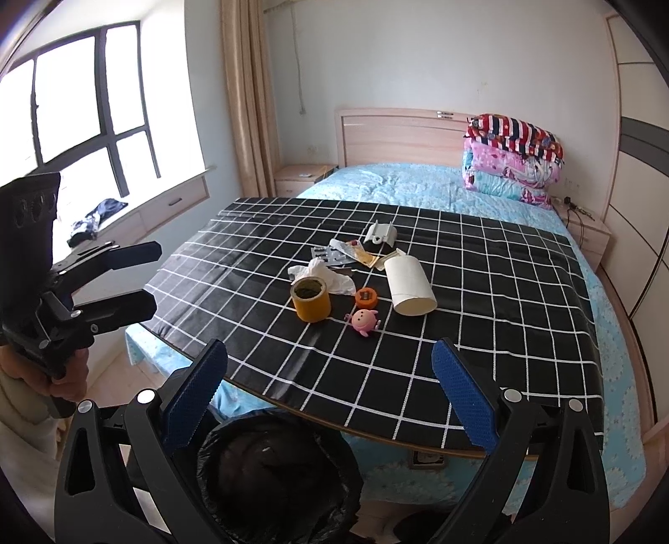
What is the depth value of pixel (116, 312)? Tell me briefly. Roughly 0.096 m.
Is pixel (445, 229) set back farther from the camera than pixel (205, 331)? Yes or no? Yes
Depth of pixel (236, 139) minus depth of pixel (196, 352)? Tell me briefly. About 1.378 m further away.
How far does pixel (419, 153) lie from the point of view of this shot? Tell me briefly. The depth is 1.769 m.
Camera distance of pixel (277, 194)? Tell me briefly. Pixel (277, 194) sits about 2.076 m away.
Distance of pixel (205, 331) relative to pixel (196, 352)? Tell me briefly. I'd say 0.039 m.
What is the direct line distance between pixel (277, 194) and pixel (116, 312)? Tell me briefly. Roughly 2.128 m in a straight line.
